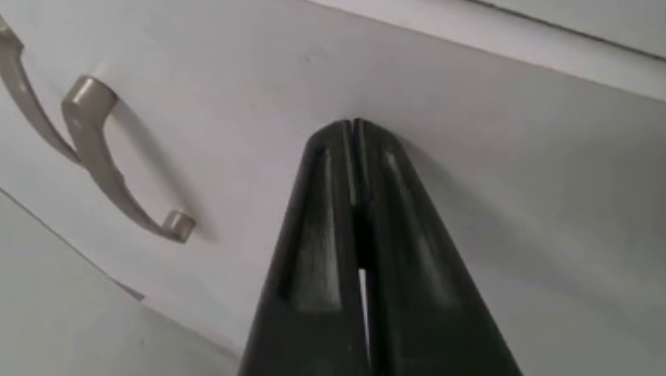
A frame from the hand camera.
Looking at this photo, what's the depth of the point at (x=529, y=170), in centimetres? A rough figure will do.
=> approx. 13 cm
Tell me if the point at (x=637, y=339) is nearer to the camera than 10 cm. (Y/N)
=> N
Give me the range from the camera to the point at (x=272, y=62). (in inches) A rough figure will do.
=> approx. 5 in
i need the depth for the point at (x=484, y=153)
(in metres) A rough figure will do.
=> approx. 0.13 m
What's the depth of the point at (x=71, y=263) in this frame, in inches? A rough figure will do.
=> approx. 39 in
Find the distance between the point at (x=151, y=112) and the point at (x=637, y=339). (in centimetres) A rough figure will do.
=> approx. 17 cm
